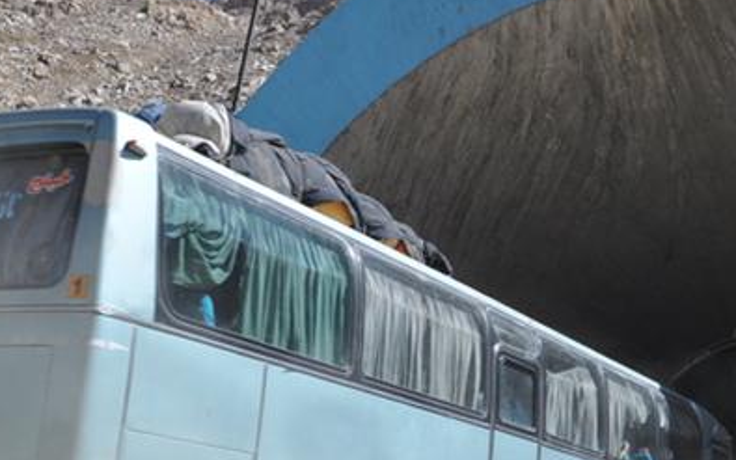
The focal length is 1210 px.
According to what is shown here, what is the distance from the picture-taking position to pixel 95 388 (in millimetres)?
5649

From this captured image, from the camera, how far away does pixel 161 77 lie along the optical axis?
45.7 m

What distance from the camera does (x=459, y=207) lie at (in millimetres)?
17861

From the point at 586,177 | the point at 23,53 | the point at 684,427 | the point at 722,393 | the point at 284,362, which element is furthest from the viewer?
the point at 23,53

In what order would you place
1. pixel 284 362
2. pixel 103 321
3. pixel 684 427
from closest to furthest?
pixel 103 321, pixel 284 362, pixel 684 427

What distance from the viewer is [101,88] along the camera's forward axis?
1723 inches

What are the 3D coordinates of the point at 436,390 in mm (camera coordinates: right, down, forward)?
(477, 1107, 8290)

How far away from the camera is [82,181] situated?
606 centimetres

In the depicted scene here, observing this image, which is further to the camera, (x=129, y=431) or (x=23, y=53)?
(x=23, y=53)

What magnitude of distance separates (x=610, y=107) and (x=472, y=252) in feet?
12.9

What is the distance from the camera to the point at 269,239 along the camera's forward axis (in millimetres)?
6889

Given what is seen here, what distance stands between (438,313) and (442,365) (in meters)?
0.37

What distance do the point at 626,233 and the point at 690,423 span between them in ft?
17.7

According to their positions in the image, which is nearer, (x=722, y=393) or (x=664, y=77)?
(x=664, y=77)

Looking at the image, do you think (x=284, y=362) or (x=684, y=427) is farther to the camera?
(x=684, y=427)

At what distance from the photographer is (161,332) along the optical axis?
6010 mm

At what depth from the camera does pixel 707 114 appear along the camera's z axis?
15765 mm

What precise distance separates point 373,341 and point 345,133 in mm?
9310

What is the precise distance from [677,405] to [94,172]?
936 cm

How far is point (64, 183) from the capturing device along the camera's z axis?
6.12 m

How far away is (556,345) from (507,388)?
4.03ft

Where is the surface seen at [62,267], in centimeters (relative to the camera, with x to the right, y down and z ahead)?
(-143, 18, 589)

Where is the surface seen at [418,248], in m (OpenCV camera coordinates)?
(0.41, 0.15, 9.77)
